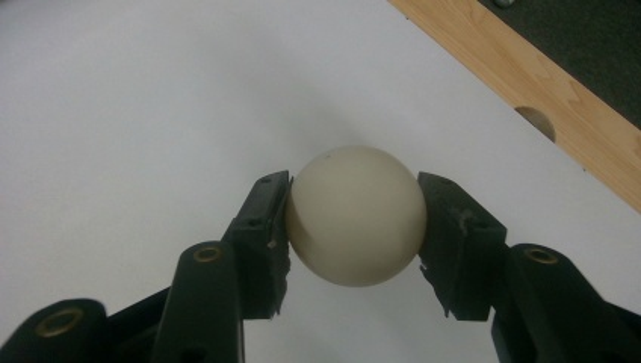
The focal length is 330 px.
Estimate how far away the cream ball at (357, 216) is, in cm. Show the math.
True span ≈ 3.7 cm
Opposite edges: (287, 216), (425, 216)
Span in the image = 425 − 287 = 138 px
Distance from the camera = focal length × true span ÷ span in the image = 330 × 3.7 ÷ 138 = 8.8 cm
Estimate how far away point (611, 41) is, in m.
1.211
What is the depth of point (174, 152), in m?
0.239
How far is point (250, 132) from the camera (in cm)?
25.1
